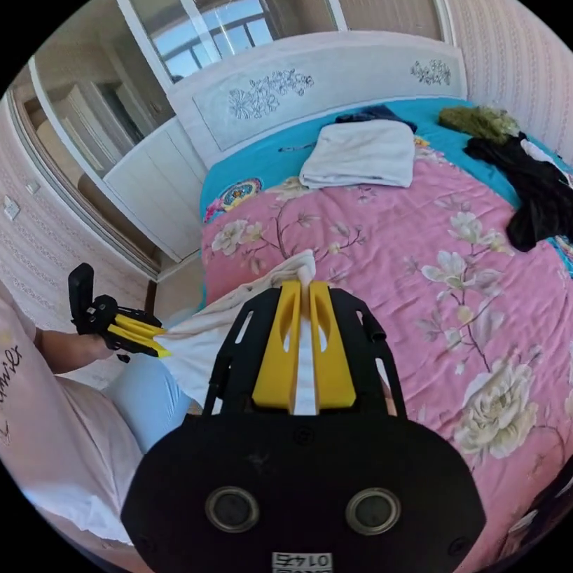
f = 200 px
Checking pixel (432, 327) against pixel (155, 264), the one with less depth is pixel (432, 327).
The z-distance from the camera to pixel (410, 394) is 221 millimetres.
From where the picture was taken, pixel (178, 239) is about 1337 millimetres away.
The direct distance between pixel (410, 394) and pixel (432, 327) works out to 110 millimetres.
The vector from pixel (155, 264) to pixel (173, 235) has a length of 470 millimetres.
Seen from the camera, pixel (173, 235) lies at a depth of 1290 millimetres.
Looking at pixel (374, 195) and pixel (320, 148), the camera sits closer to pixel (374, 195).
